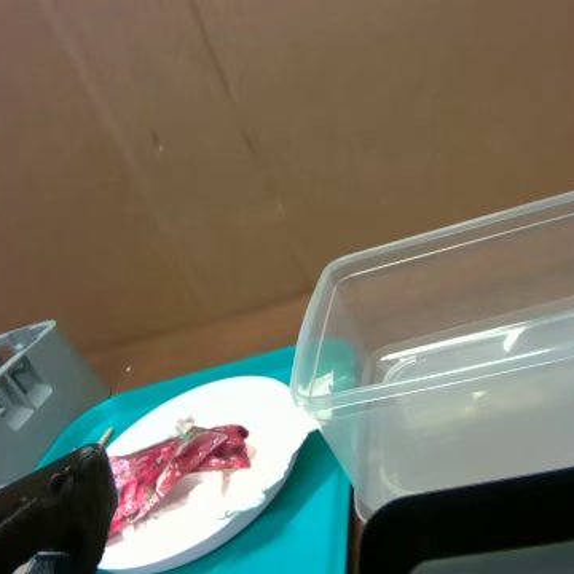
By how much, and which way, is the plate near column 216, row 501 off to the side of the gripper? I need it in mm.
About 100 mm left, I think.

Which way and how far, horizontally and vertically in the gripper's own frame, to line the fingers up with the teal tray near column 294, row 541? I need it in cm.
Move 4.1 cm left and 20.7 cm down.

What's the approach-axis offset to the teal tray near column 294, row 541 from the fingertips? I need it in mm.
Something like 153 mm.

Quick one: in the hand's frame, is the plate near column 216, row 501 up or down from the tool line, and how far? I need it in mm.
It's 214 mm down.

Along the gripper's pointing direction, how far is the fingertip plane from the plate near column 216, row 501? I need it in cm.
19.0 cm forward.

